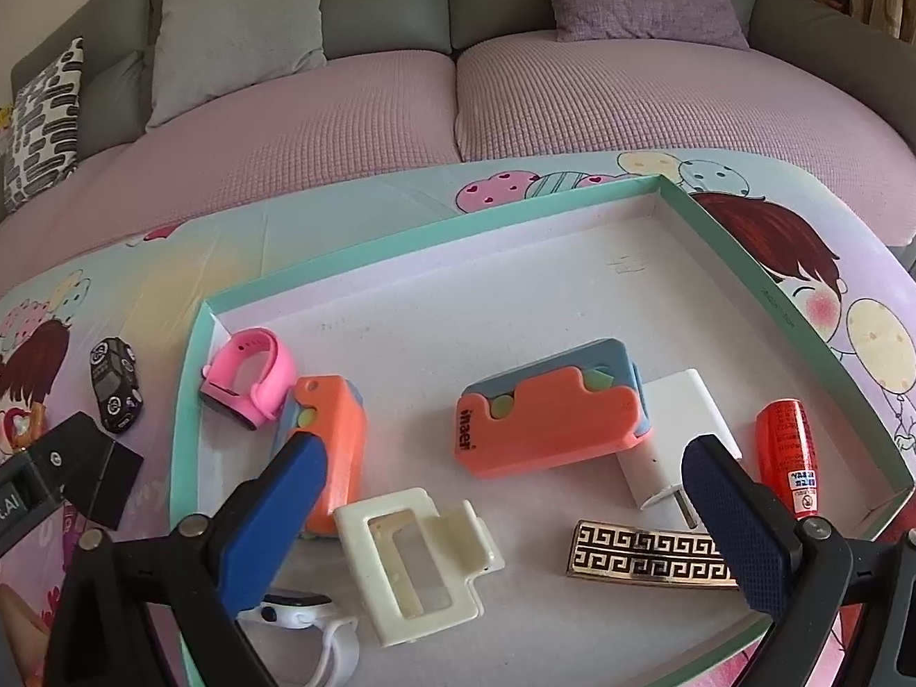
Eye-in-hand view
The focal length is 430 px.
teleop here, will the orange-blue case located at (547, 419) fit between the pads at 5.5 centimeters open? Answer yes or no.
Yes.

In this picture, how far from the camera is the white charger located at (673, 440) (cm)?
13.7 centimeters.

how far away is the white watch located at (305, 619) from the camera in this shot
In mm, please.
103 millimeters.

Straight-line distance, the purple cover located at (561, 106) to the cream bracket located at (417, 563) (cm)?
43.0 centimeters.

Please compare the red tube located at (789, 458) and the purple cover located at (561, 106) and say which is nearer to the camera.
The red tube.

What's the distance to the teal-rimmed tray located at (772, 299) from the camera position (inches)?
7.2 inches.

